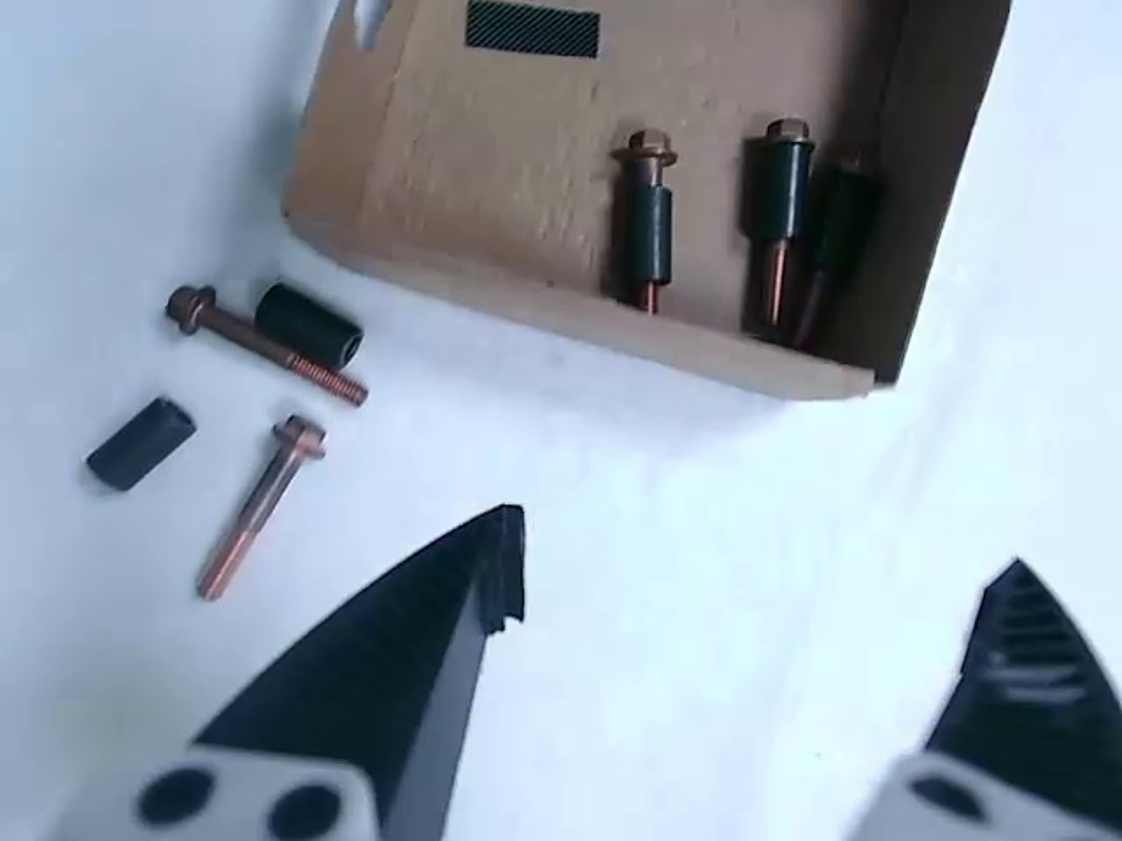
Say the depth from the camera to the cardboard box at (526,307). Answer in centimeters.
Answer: About 26.4 cm.
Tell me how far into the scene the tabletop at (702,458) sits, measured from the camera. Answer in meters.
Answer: About 0.300 m.
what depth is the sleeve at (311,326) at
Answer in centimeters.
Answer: About 27.6 cm.
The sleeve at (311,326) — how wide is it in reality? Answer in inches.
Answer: About 0.8 in.
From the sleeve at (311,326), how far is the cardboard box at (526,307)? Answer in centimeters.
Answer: About 7.7 cm.
